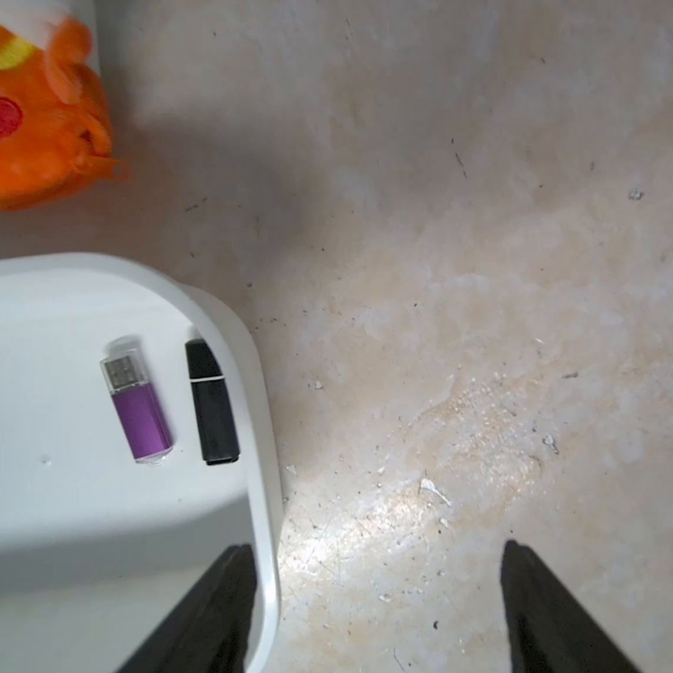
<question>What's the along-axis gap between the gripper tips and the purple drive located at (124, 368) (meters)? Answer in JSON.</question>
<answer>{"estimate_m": 0.099}</answer>
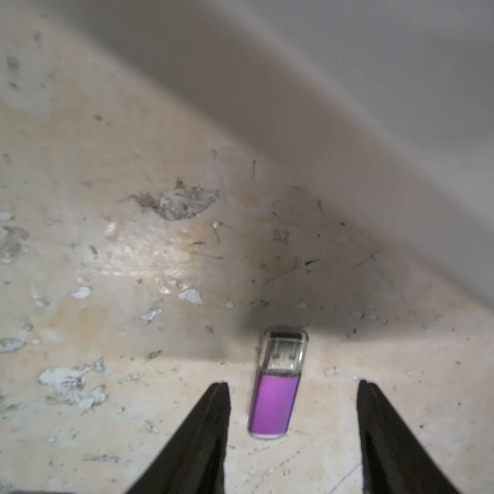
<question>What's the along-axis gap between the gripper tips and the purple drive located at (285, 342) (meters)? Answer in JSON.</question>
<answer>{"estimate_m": 0.013}</answer>
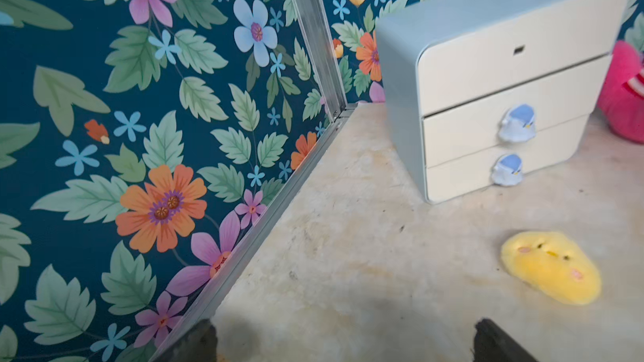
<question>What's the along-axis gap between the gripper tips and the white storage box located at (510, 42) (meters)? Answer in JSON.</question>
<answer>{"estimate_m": 0.175}</answer>
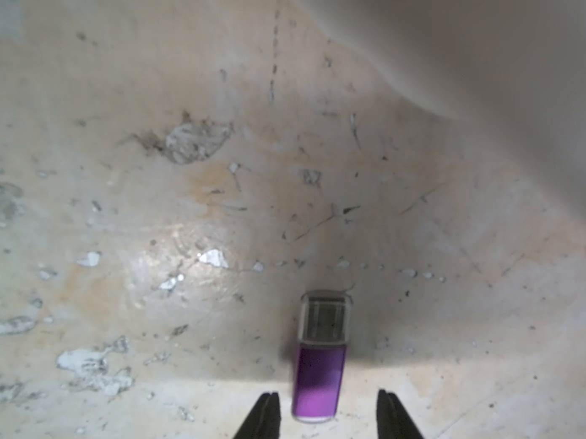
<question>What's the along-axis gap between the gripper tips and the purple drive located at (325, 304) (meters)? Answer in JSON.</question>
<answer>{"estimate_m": 0.008}</answer>
